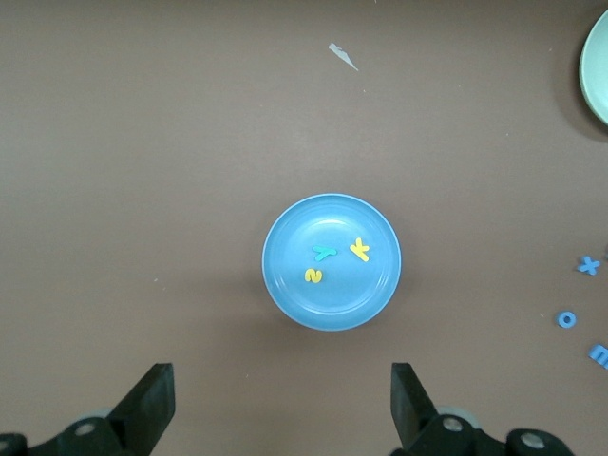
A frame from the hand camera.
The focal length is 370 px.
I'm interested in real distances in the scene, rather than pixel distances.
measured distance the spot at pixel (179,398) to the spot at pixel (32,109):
49 cm.
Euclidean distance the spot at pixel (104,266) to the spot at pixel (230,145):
27 cm.
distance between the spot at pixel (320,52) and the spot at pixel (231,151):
19 cm.
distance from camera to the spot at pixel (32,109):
54 cm.
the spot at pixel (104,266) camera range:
56 cm.
